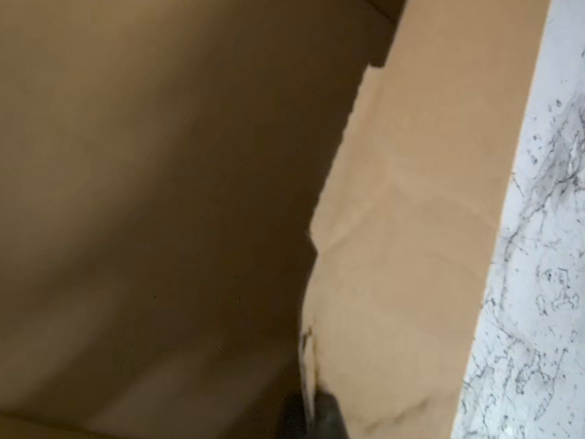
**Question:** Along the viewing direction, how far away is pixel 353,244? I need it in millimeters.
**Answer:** 95

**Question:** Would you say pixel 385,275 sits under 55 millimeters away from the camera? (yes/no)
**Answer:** no

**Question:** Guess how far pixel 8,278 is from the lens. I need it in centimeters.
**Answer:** 11.8

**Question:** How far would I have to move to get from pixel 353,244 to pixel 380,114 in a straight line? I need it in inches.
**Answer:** 1.1

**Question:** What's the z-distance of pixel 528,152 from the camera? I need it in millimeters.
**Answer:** 215

